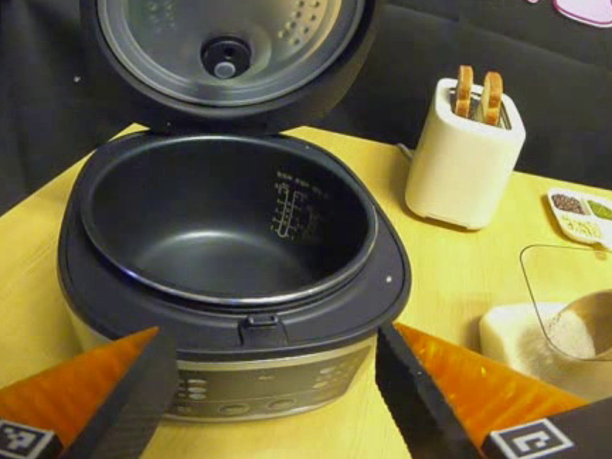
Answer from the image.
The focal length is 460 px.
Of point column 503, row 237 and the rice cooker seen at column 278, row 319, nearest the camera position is the rice cooker seen at column 278, row 319.
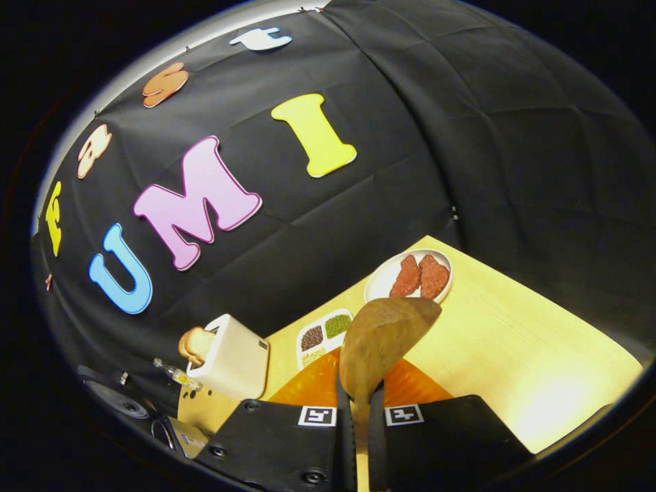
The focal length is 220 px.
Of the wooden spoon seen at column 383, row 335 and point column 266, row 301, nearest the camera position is the wooden spoon seen at column 383, row 335.
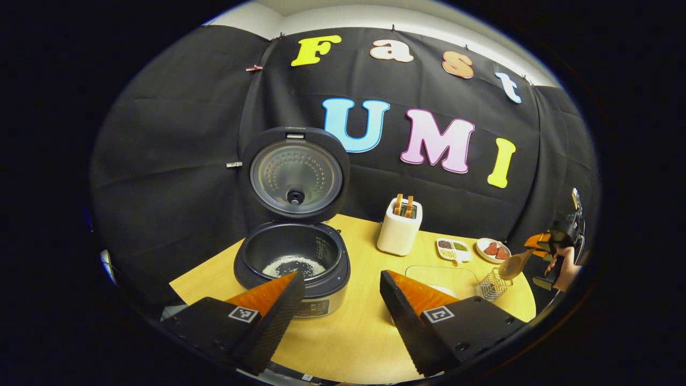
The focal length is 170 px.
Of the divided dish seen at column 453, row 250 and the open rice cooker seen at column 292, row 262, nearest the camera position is the open rice cooker.
